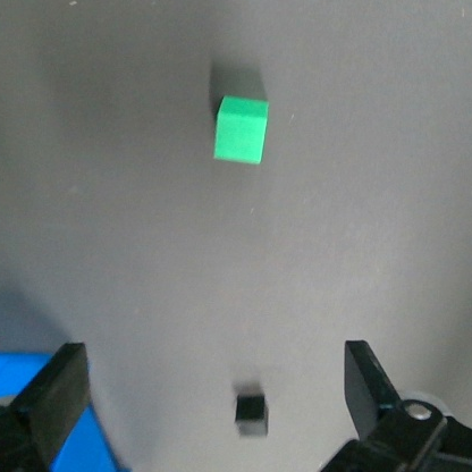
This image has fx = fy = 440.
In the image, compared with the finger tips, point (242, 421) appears lower.
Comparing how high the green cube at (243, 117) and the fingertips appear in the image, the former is higher.
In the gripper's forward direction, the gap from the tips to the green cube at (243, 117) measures 15.5cm.
